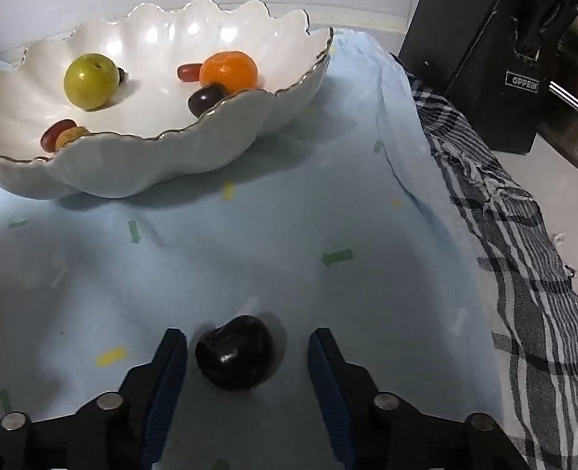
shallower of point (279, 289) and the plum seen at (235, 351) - the plum seen at (235, 351)
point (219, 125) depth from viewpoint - 0.131 metres
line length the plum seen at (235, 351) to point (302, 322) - 0.035 metres
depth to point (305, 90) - 0.162 metres
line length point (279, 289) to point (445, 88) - 0.244 metres
